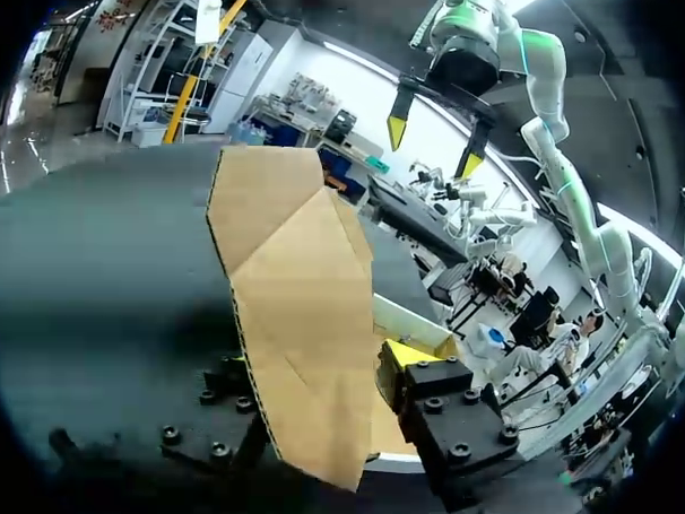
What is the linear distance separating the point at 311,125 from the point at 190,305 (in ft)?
15.060

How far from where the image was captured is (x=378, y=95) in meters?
3.951

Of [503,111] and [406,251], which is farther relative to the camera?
[503,111]

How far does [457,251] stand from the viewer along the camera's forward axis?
4.536ft

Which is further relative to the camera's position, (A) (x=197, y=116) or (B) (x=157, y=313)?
(A) (x=197, y=116)

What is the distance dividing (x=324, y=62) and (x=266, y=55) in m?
1.262

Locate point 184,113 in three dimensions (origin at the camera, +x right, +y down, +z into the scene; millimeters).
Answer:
(-1018, -929, 1084)

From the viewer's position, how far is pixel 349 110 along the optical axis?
13.571 feet

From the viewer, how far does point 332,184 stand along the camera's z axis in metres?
4.260

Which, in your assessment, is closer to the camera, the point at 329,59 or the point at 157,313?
the point at 157,313

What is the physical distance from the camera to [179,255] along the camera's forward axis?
0.206 m

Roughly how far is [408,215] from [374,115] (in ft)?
12.517

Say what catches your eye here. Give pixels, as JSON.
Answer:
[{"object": "lid", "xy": [298, 295]}]

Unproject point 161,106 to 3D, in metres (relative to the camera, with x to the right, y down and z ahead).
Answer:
(-1.180, -0.979, 0.977)

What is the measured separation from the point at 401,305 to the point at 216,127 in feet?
14.565

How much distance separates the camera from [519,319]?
245.9 centimetres

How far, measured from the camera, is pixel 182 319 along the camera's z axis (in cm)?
15.8

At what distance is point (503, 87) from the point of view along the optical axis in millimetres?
2176
